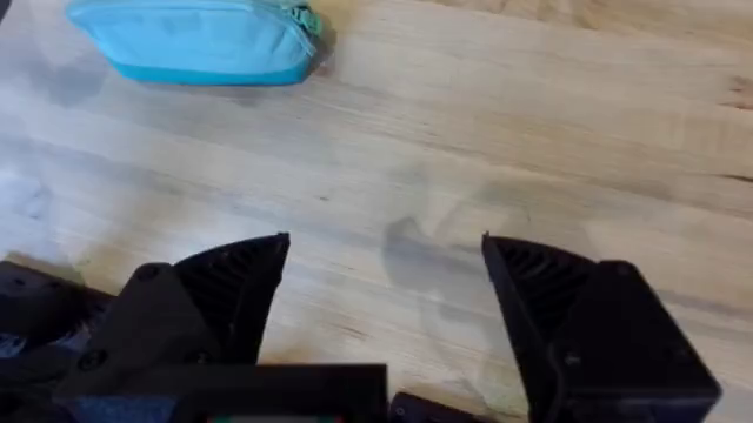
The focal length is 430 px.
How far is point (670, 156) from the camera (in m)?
0.383
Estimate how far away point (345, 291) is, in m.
0.442
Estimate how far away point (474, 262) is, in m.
0.418
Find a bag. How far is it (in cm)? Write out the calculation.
Position in the image: (193, 42)
Endpoints: (94, 42), (332, 42)
Span in the image = 332 - 94 = 238 px
Actual span ≈ 23.0 cm
Distance = focal length × actual span / span in the image = 430 × 23.0 / 238 = 41.6 cm
